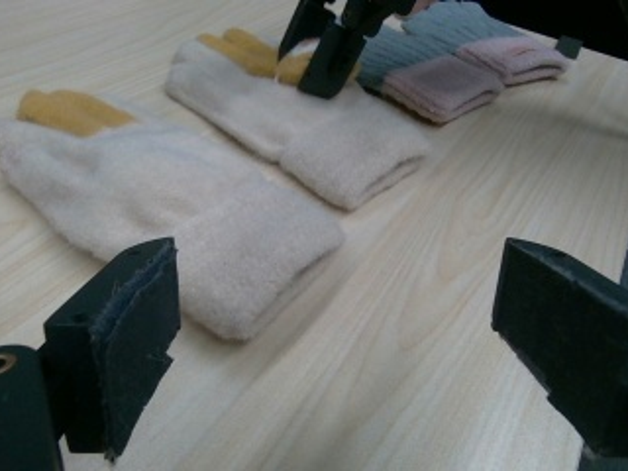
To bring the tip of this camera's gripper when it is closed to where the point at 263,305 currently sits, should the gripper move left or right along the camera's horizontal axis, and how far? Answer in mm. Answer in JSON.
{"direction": "left", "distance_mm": 25}

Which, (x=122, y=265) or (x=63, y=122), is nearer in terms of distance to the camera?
(x=122, y=265)

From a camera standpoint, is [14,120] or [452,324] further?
[14,120]

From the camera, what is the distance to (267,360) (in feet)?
0.512

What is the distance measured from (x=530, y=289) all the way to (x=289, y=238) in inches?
3.98

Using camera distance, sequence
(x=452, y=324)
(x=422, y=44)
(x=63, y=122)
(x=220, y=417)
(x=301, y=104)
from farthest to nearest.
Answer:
(x=422, y=44), (x=301, y=104), (x=63, y=122), (x=452, y=324), (x=220, y=417)

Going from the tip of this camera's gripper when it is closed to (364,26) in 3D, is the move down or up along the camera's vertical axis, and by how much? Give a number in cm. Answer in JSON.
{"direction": "up", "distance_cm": 11.2}

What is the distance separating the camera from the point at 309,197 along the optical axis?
0.718 feet

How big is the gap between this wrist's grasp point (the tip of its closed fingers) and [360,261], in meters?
0.083

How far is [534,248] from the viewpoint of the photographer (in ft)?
0.292

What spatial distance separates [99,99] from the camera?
243mm

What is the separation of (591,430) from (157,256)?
3.32 inches

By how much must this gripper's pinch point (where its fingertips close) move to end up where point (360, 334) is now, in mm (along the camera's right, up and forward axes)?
(12, -33, 55)

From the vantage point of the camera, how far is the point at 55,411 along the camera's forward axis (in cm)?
6.1

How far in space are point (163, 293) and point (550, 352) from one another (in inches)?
2.99

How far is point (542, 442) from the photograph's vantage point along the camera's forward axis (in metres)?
0.147

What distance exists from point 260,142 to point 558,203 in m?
0.170

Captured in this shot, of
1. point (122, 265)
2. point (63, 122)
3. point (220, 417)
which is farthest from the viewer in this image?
point (63, 122)

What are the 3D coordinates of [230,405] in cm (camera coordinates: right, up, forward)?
(-2.8, -5.8, 14.3)

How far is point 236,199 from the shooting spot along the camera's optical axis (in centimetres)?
18.4

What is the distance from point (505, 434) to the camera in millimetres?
148

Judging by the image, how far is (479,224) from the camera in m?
0.221

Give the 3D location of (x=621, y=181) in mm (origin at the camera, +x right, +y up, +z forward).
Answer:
(186, 33, 263)

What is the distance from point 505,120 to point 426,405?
0.222m

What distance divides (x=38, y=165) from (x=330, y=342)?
161 millimetres

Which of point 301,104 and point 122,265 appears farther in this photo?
point 301,104

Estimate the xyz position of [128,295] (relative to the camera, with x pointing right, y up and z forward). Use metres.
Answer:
(-0.032, -0.010, 0.072)
